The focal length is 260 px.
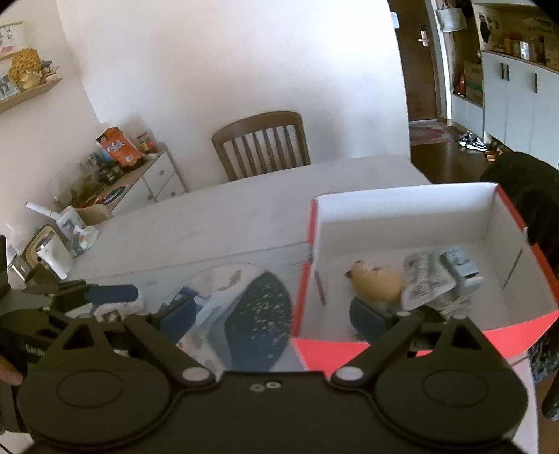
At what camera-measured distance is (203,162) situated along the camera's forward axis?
53.50 inches

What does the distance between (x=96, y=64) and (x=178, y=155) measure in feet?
2.556

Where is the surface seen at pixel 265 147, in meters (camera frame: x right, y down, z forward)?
(-0.042, -0.467, 1.272)

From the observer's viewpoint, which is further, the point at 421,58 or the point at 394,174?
the point at 421,58

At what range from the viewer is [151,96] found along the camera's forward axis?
1.101 m

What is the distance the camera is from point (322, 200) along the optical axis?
1.151 ft

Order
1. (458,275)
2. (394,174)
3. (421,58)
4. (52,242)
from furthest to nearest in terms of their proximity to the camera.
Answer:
(421,58), (52,242), (394,174), (458,275)

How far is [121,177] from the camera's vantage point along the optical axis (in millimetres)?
1129

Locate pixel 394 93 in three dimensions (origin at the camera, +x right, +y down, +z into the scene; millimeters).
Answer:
(601, -721, 1047)

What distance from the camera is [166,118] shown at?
3.892ft

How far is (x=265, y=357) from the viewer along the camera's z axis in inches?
12.26

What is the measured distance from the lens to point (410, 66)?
6.928ft

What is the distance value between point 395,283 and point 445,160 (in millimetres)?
2222

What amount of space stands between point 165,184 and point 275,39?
90.3cm

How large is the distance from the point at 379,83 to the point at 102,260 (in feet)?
4.427

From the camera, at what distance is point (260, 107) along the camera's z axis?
115.9 centimetres

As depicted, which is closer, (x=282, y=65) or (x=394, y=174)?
(x=394, y=174)

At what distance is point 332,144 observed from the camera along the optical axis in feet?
4.134

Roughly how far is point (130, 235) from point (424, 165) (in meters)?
2.176

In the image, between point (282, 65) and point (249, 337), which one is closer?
point (249, 337)

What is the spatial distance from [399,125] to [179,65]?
114.9 cm

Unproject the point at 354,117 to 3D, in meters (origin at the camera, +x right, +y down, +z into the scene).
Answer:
(0.403, -0.606, 1.156)

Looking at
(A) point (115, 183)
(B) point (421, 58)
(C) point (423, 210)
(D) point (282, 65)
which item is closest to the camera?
(C) point (423, 210)
